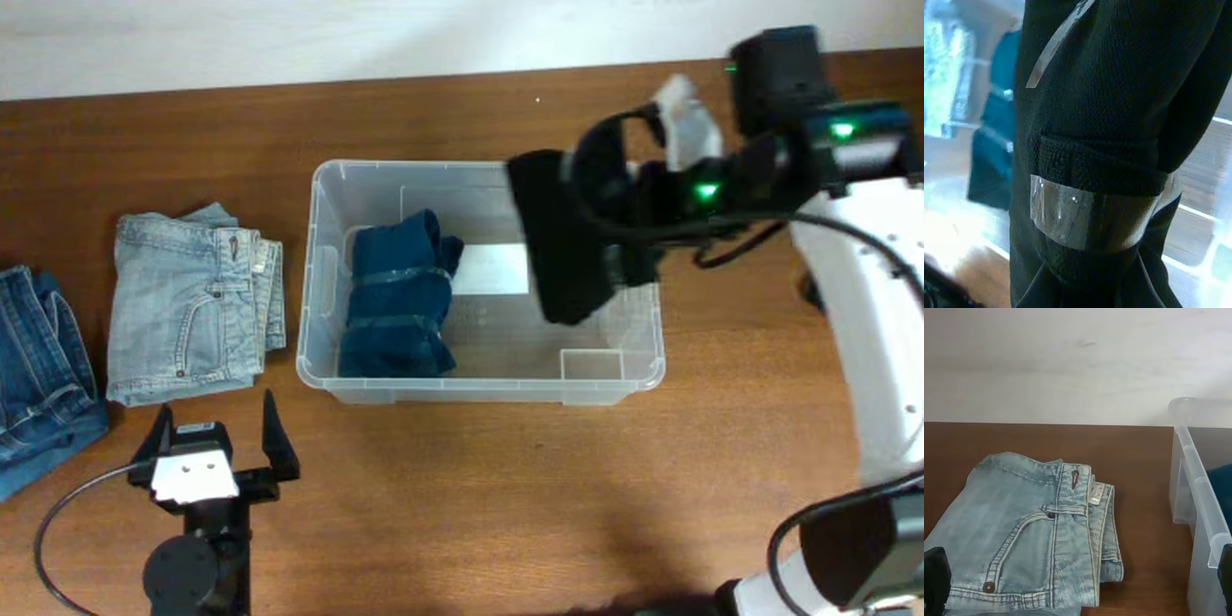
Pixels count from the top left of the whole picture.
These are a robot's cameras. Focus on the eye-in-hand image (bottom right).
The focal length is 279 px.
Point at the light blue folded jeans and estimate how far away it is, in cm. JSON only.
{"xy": [1029, 535], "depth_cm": 29.4}
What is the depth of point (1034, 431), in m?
0.61
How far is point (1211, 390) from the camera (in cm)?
57.8
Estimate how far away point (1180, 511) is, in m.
0.35
